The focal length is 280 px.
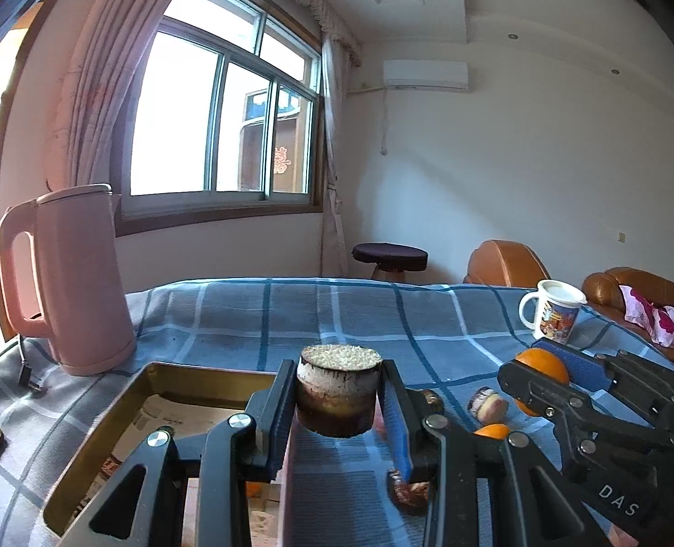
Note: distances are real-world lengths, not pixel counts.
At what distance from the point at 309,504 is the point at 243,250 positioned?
5.238 feet

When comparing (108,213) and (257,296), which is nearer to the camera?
(108,213)

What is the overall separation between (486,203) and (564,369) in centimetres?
255.1

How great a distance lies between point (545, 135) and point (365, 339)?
9.093ft

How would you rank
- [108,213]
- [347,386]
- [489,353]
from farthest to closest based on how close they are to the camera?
1. [489,353]
2. [108,213]
3. [347,386]

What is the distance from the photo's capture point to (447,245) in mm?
2469

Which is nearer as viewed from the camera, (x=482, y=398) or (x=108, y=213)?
(x=482, y=398)

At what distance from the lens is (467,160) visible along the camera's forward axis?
2.207 metres

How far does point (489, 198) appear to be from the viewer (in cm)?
221.9

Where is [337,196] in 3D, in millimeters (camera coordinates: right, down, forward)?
(5, -708, 2519)

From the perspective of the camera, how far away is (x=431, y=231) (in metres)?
2.498

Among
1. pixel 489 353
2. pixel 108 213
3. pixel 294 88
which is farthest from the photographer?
pixel 294 88

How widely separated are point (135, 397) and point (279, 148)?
212.3cm

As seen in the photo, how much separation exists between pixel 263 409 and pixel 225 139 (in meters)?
1.718

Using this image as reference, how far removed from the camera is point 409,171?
2.442m

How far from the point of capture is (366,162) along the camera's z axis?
2.556m

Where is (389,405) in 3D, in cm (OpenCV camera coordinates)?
(1.9, 4.6, 9.1)

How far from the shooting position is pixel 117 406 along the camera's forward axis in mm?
155

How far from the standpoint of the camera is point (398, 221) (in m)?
2.594

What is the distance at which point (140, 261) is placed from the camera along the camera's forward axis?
0.960 metres

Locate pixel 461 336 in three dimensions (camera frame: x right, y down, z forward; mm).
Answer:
(199, 97, 408)

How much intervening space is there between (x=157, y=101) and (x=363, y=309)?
133.4 centimetres

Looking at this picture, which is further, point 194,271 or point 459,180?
point 459,180
